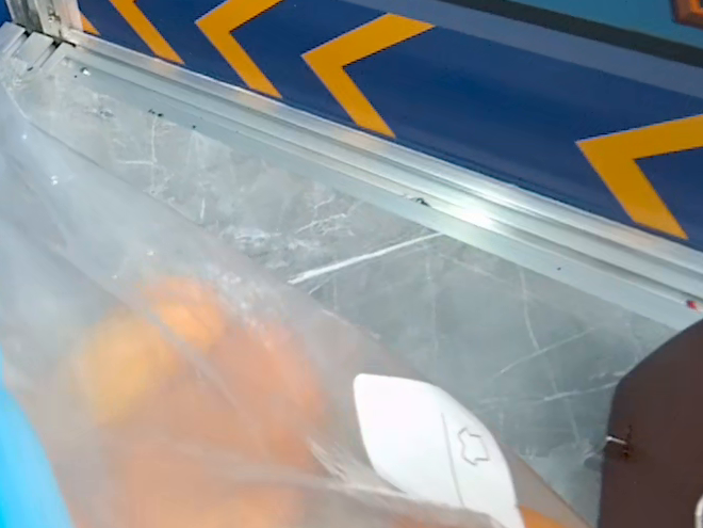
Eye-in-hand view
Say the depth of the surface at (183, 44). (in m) 0.544
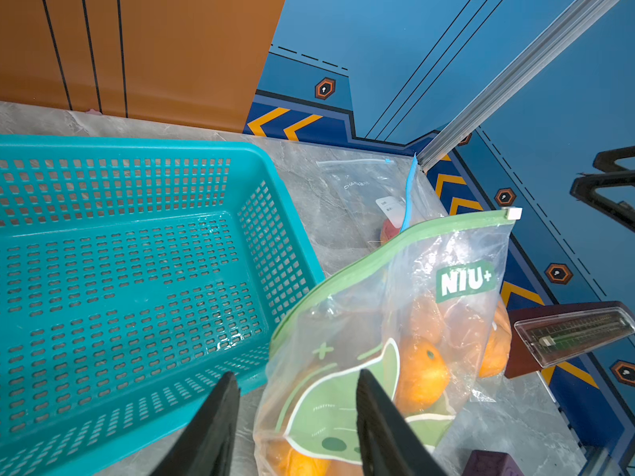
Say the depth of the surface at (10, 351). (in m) 0.227
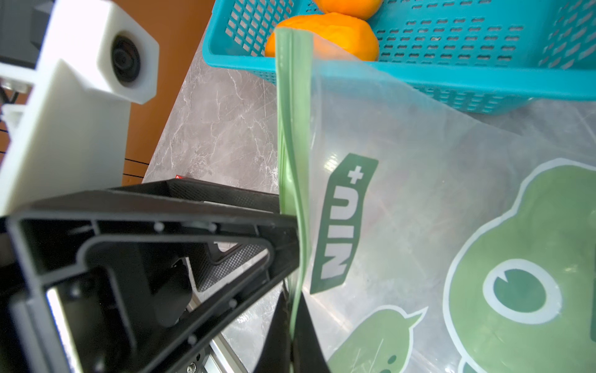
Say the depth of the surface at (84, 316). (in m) 0.061
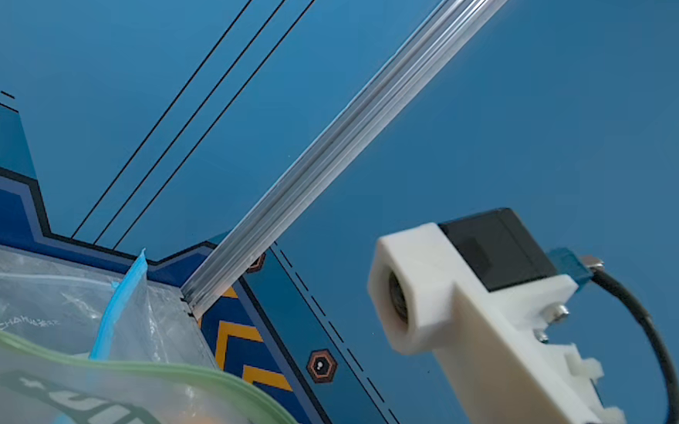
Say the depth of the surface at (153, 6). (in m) 0.490
